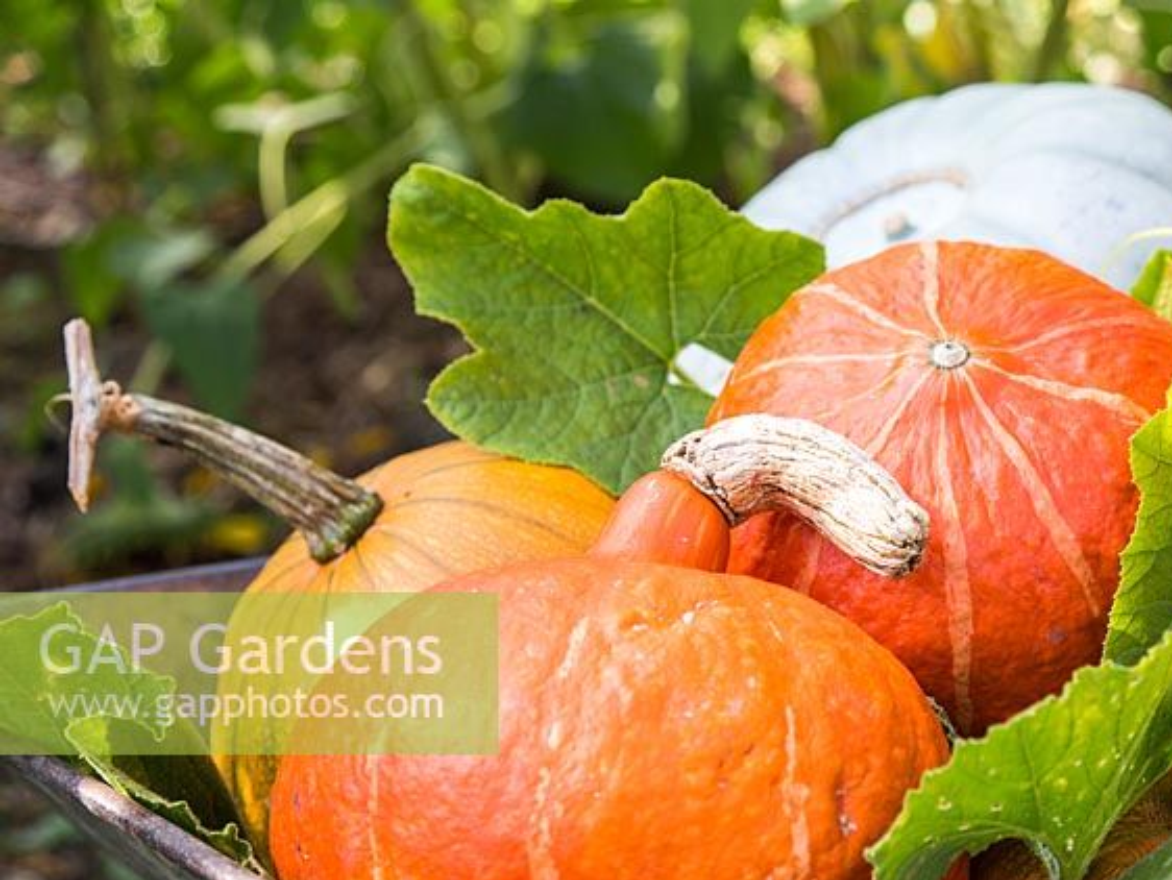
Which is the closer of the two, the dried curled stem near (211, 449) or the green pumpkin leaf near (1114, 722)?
The green pumpkin leaf.
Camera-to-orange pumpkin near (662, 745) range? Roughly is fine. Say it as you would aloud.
Eight hundred five millimetres.
